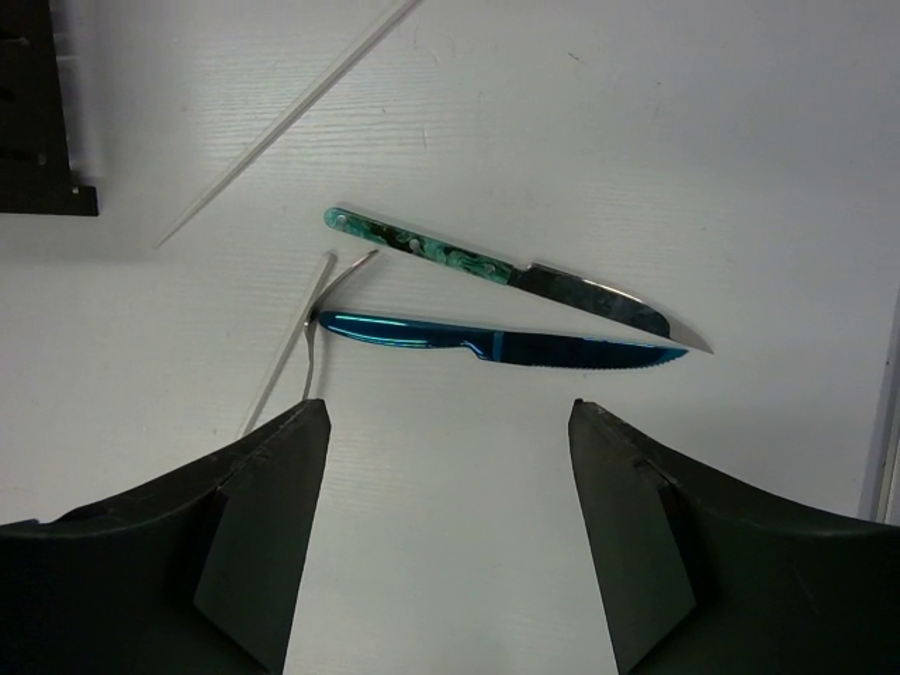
If this image is rotated 90 degrees clockwise, would the thin stick at column 280, row 360 end up below or above the gripper?

Above.

In image terms, which way, right or left, should the gripper shift to go from the thin stick at column 280, row 360 over to the green-handled knife at column 452, row 253?

Right.

Sliding a ruler held flat across the picture from its top edge downward, which of the thin stick at column 280, row 360 or the green-handled knife at column 452, row 253 does the ruler reach first?

The green-handled knife.

